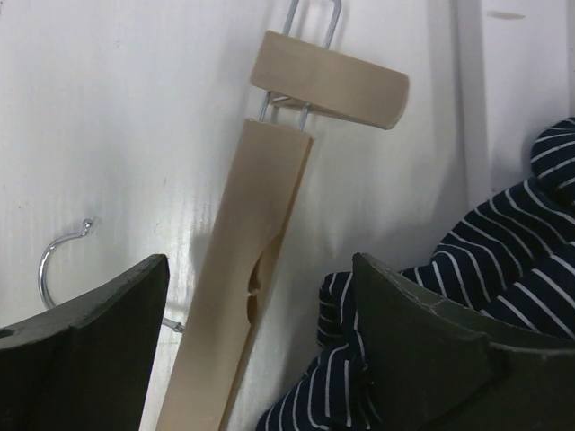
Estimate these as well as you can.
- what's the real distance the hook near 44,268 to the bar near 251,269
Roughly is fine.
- roughly 10 centimeters
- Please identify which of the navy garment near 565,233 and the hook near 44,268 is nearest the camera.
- The navy garment is in front.
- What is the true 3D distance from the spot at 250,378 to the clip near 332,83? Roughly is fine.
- Around 13 centimeters, point to point.
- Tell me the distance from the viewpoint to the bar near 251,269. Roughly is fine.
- Roughly 15 centimeters.
